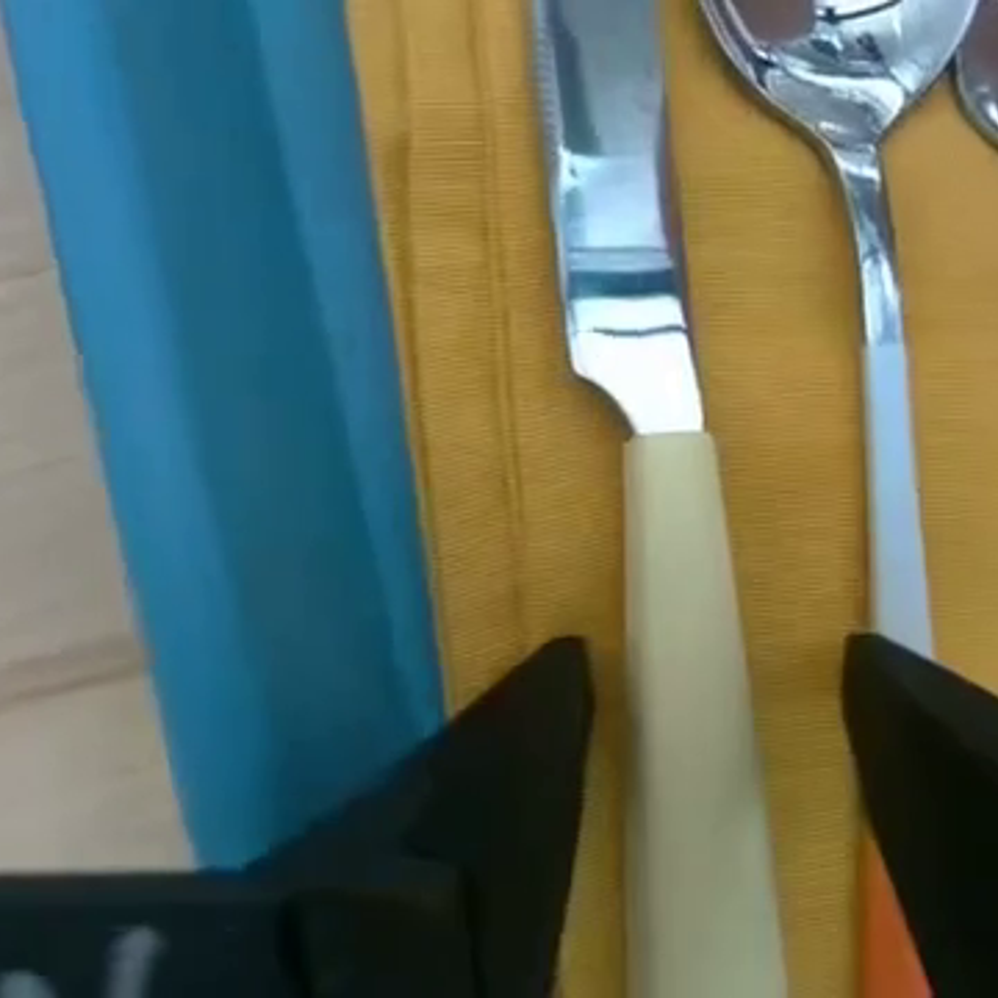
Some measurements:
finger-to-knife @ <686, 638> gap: 0.007 m
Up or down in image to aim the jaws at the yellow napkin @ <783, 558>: up
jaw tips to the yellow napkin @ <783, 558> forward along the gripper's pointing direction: 0.007 m
